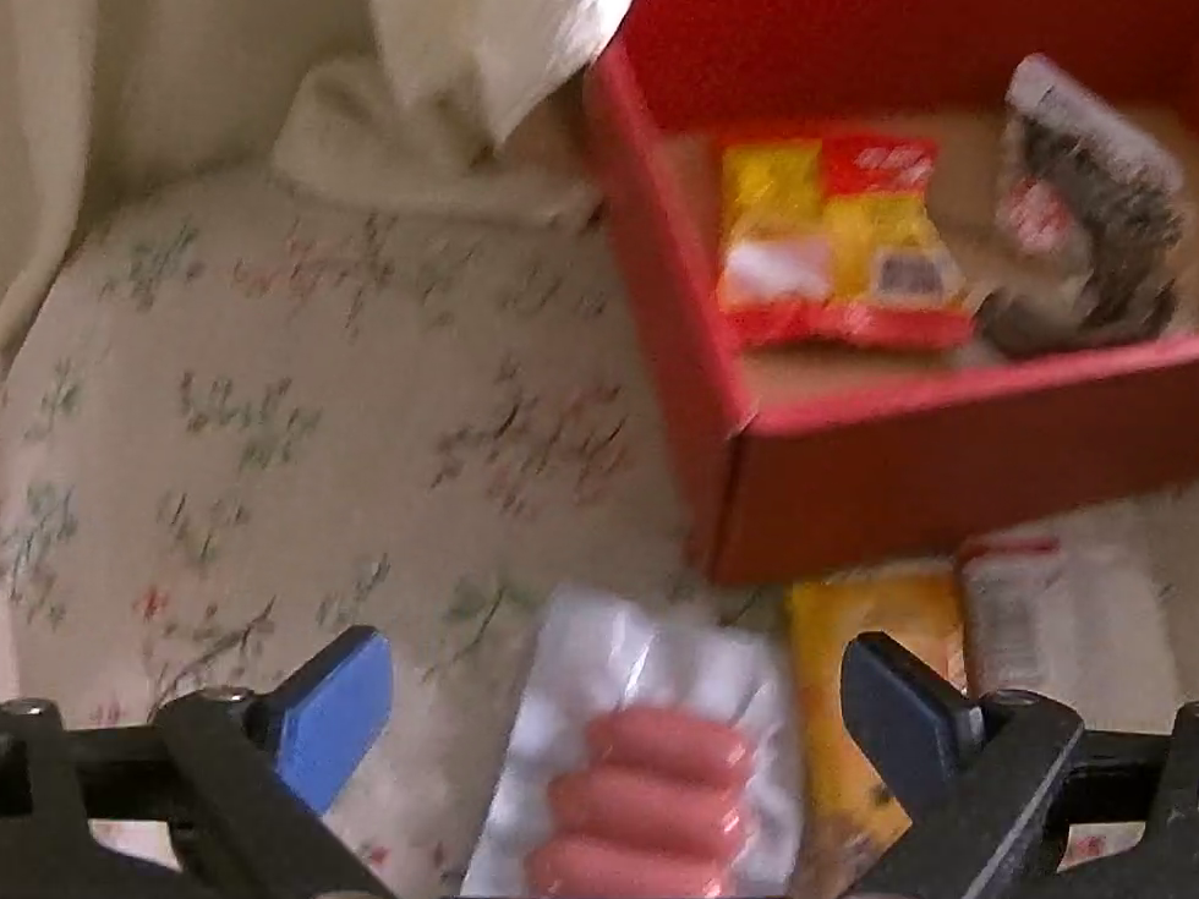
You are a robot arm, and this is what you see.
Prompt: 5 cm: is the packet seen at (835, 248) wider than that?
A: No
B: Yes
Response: B

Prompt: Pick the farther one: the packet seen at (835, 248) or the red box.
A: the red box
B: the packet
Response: B

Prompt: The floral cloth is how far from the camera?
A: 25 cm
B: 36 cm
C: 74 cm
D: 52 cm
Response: A

